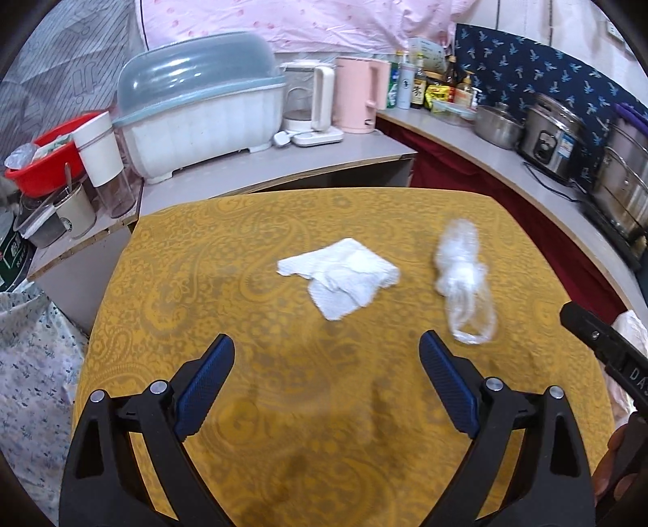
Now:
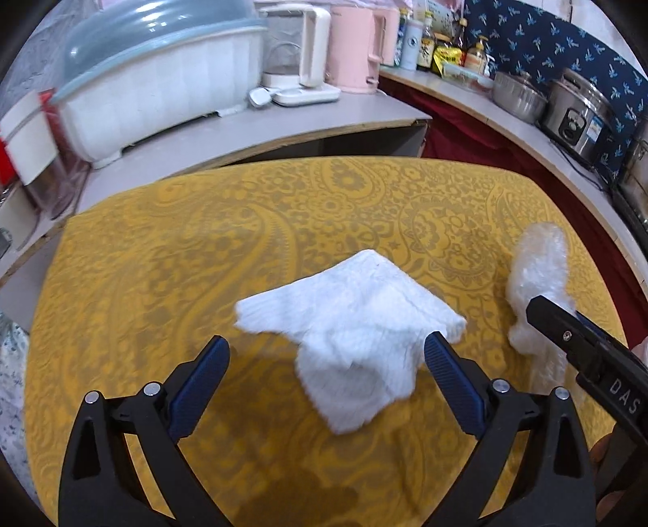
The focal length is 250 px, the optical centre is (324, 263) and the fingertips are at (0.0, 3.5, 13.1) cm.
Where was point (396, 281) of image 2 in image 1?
[362, 251]
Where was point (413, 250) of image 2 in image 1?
[376, 240]
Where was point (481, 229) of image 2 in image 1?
[427, 230]
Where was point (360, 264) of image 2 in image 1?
[343, 244]
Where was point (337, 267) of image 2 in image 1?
[331, 246]
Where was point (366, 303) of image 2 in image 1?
[345, 258]
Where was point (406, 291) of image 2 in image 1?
[366, 255]
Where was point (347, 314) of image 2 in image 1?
[335, 263]
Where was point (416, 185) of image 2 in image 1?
[385, 205]
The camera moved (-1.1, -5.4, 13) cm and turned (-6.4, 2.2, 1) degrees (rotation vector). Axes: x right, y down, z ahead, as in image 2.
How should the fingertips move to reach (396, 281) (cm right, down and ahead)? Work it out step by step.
Same point in image 1: (362, 251)
Lens distortion: small
Corrected for the turn = (362, 251) rotated by (6.4, -2.2, -1) degrees = (352, 222)
Disparity in y = 222 - 281 = -59 px
Pixels from centre = 222 - 263 = -41 px
Depth = (focal length * move down - pixels from centre * move ahead) / disparity = (250 * (-5.4) - (-41) * 13) / (-59) = (-1350 - (-533)) / (-59) = -817 / (-59) = 13.8 cm
Right of the camera ≈ 4.1 cm
Down from the camera ≈ 1.1 cm
From the fingertips = (right, down, depth) - fingertips = (4.1, 1.1, 13.8) - (0.0, 3.5, 13.1) = (4.1, -2.4, 0.7) cm
If I closed now, would that point be between the fingertips? no
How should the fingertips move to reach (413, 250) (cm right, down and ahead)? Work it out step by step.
Same point in image 1: (376, 240)
Lens distortion: small
Corrected for the turn = (376, 240) rotated by (6.4, -2.2, -1) degrees = (366, 211)
Disparity in x = 366 - 413 = -47 px
Pixels from centre = 366 - 324 = 42 px
Depth = (focal length * move right - pixels from centre * move ahead) / disparity = (250 * (-1.1) - 42 * 13) / (-47) = (-275 - 546) / (-47) = -821 / (-47) = 17.5 cm
Right of the camera ≈ 6.5 cm
Down from the camera ≈ -0.9 cm
From the fingertips = (right, down, depth) - fingertips = (6.5, -0.9, 17.5) - (0.0, 3.5, 13.1) = (6.5, -4.4, 4.4) cm
If I closed now, would that point be between the fingertips? no
